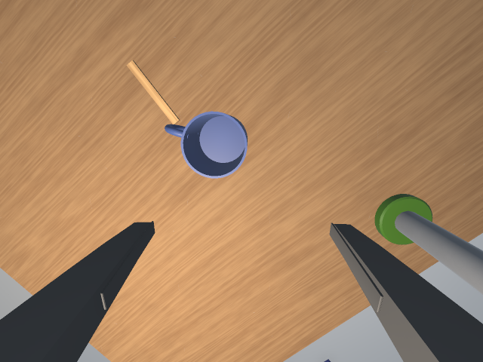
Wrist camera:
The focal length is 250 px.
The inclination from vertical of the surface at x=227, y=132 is 90 deg.
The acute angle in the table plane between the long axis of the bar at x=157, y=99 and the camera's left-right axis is 53 deg.
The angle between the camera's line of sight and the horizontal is 77 deg.
